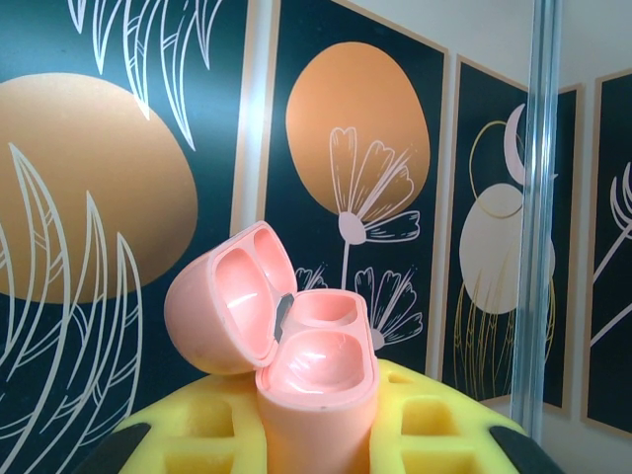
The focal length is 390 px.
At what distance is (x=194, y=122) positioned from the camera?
17.47 inches

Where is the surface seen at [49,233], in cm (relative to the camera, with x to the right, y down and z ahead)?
(-25.5, -0.5, 37.4)

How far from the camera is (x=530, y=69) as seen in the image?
79.1cm

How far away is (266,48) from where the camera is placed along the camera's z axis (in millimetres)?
488

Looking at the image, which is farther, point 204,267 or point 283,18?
point 283,18

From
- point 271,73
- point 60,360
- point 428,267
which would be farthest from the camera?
point 428,267

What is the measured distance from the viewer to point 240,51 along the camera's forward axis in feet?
1.55

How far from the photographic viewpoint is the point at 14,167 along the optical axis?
359 mm

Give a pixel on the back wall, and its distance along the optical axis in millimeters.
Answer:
(98, 197), 395 millimeters

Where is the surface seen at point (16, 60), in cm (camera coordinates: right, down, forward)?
(-27.6, -16.5, 35.8)

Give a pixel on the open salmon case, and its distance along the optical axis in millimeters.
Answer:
(321, 365), 73 millimeters

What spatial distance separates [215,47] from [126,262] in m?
0.27

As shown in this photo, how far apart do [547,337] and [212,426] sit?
84.9 centimetres

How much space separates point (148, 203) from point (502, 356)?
2.281ft

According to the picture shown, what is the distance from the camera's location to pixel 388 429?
0.209 feet

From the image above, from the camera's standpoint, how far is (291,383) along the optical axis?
6.8 centimetres

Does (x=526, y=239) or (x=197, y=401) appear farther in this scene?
(x=526, y=239)

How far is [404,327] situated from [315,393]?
58.4 cm

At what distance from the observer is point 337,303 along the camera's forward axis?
0.328 feet
